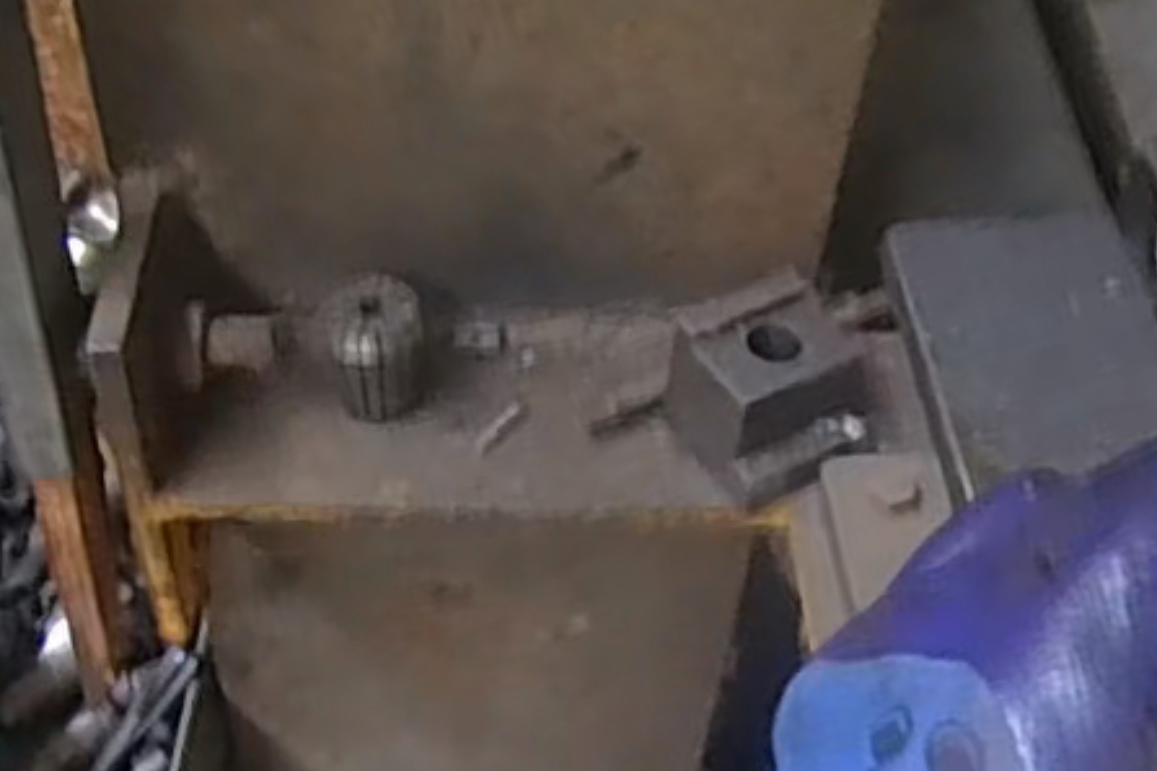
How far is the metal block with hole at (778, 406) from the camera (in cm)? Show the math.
Edges: (767, 279), (767, 505)
Real size ≈ 6.8 cm
Apparent size = 505 - 279 = 226 px
Focal length ≈ 1490 px
Distance = focal length × real size / apparent size = 1490 × 6.8 / 226 = 44.8 cm
